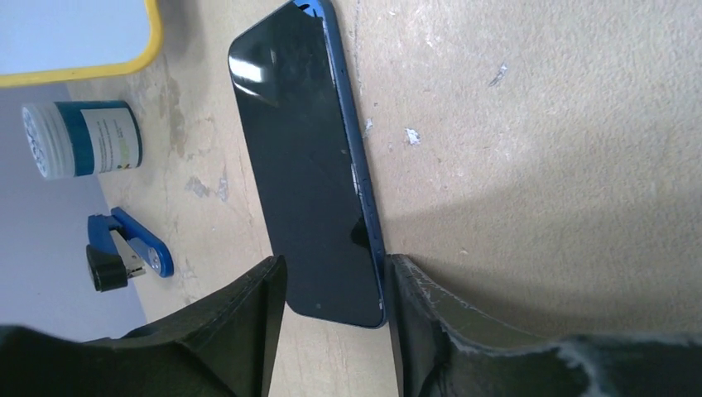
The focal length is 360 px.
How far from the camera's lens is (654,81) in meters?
0.084

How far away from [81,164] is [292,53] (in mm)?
251

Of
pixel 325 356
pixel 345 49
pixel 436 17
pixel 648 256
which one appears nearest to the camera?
pixel 648 256

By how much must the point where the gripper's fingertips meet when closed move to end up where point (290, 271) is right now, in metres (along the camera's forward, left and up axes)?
(0.045, 0.028, -0.013)

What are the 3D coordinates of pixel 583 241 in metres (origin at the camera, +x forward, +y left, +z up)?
(0.102, -0.066, -0.011)

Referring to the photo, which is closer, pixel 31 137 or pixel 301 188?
pixel 301 188

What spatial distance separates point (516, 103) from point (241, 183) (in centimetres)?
16.8

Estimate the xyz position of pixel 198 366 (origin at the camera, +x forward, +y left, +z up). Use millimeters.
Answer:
(63, 28, -30)

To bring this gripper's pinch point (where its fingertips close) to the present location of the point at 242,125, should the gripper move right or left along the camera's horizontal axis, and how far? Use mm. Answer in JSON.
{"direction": "left", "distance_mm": 53}

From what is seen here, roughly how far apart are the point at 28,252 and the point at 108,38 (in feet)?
1.248

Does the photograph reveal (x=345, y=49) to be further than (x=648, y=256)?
Yes

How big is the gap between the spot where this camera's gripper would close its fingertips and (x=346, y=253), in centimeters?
1.3

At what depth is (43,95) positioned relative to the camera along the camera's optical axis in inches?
18.36

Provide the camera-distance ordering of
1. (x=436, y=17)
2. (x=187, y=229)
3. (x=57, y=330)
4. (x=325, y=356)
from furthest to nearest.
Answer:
1. (x=57, y=330)
2. (x=187, y=229)
3. (x=325, y=356)
4. (x=436, y=17)

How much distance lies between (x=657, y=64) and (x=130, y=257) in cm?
39.6

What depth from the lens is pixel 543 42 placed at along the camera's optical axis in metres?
0.097

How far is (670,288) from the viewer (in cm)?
9.1

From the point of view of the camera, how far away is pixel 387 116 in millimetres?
137

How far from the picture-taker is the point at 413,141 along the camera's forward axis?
132 millimetres

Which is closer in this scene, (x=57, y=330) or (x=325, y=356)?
(x=325, y=356)

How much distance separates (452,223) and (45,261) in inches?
20.56

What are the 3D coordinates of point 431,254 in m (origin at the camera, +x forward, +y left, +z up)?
(0.139, -0.029, -0.020)

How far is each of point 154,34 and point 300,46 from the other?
0.108 meters

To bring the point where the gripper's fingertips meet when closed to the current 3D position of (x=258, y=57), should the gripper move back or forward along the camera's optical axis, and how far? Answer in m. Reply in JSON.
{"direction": "forward", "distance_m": 0.020}

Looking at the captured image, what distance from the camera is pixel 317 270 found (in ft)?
0.581

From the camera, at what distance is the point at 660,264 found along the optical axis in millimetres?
91

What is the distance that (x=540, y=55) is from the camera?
0.098m
